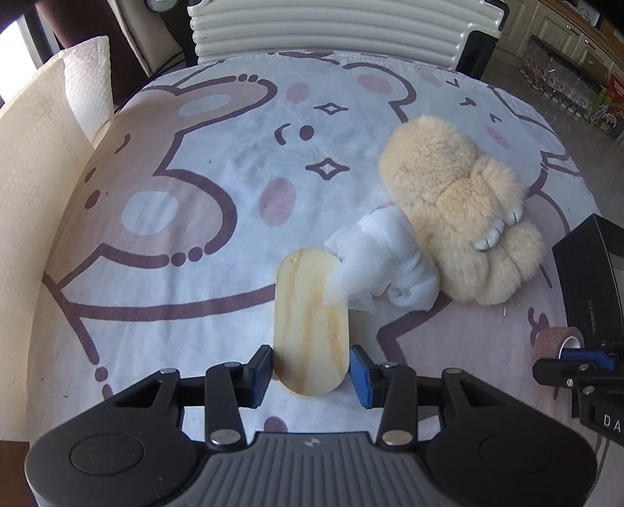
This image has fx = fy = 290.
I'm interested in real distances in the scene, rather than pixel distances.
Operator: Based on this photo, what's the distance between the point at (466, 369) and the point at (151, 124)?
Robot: That's roughly 41.1 cm.
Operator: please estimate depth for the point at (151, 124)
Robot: Roughly 27.8 cm from the viewpoint.
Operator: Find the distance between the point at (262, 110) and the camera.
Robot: Around 27.8 cm.
